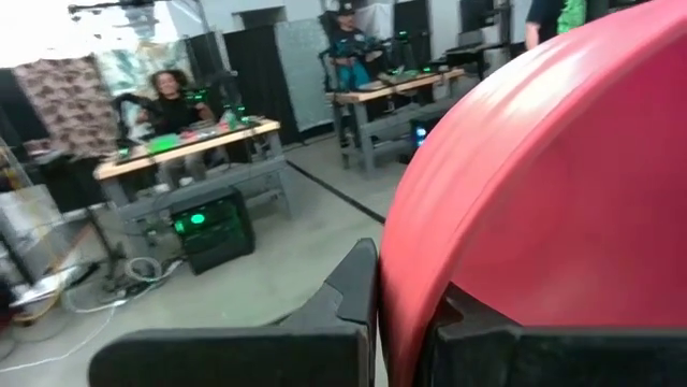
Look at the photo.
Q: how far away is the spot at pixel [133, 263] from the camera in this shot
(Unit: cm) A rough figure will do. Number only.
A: 228
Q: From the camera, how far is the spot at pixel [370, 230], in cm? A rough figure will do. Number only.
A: 249
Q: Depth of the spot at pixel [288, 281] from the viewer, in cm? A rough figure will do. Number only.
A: 209
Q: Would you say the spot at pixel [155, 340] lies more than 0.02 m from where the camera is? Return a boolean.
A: true
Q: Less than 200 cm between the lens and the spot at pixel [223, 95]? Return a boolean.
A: false
